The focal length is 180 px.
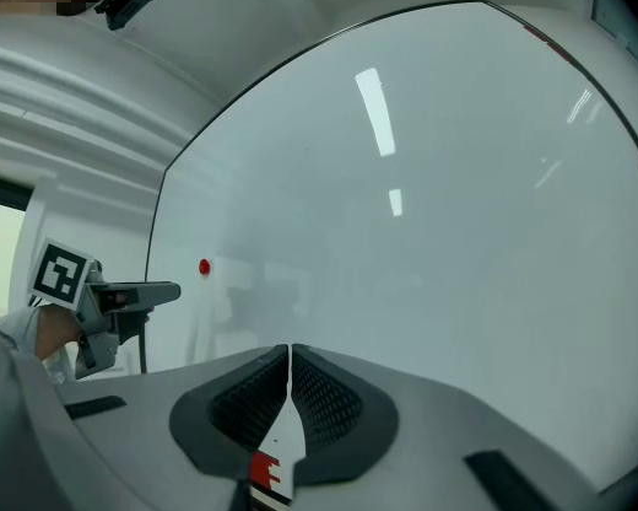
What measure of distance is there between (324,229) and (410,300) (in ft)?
0.376

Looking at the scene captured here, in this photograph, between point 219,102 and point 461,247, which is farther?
point 219,102

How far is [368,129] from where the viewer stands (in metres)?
0.205

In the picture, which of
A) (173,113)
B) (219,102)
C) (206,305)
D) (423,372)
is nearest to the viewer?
(423,372)

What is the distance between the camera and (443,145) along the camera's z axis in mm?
163

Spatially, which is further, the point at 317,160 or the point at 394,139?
the point at 317,160

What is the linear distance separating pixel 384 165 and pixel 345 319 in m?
0.169

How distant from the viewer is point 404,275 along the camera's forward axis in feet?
0.539

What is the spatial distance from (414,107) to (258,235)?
26.7 centimetres

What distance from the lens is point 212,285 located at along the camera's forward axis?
28.7 cm

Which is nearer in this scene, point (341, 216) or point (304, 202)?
point (341, 216)

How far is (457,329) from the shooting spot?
0.445 ft

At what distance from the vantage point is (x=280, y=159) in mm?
265

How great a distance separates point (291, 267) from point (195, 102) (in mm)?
2077

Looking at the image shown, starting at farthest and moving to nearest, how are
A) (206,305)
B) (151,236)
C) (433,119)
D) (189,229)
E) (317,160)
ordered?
(151,236)
(189,229)
(206,305)
(317,160)
(433,119)

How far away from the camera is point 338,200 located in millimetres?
208

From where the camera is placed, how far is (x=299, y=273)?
0.700 ft

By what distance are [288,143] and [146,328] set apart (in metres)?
0.696

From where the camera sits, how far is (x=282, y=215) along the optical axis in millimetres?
241

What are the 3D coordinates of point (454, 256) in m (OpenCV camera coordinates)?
(0.119, 0.001, 0.147)

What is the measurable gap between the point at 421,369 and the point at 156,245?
2.399 ft

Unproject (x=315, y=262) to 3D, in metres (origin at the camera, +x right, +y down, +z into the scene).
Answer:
(-0.003, 0.008, 0.207)

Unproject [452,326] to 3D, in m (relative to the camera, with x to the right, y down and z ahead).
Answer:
(0.114, 0.059, 0.138)
